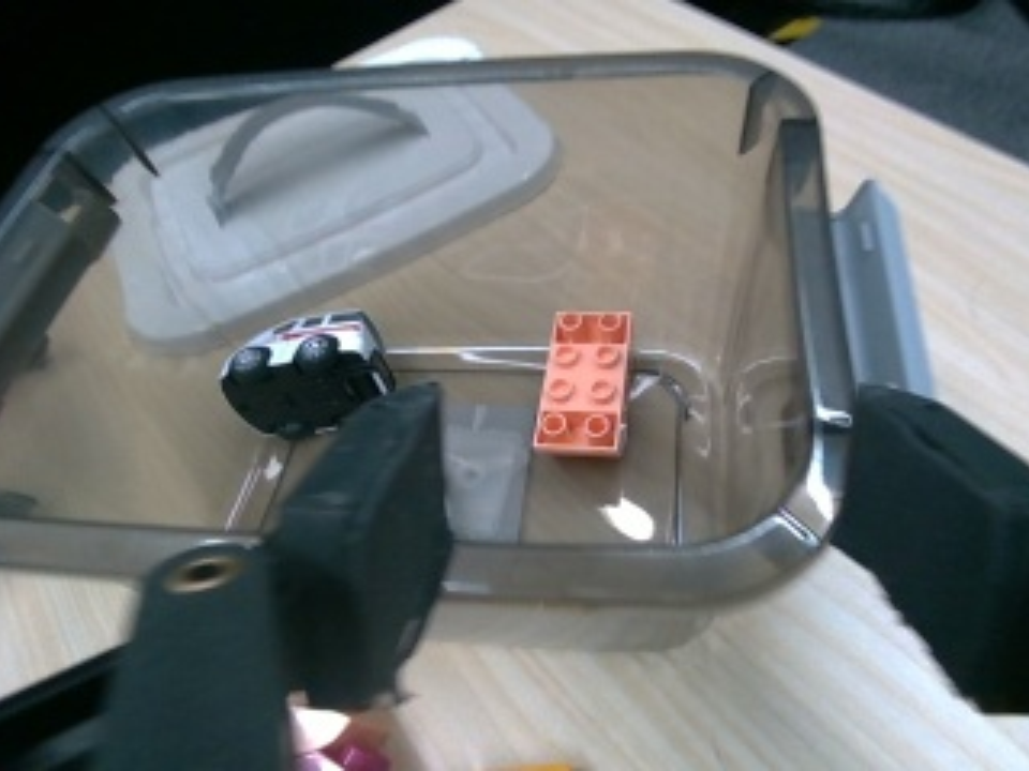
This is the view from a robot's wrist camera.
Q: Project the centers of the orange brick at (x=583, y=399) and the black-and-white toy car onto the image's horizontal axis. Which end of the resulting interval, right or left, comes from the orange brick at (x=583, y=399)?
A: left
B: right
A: B
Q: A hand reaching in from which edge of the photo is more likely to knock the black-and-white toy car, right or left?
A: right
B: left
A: B
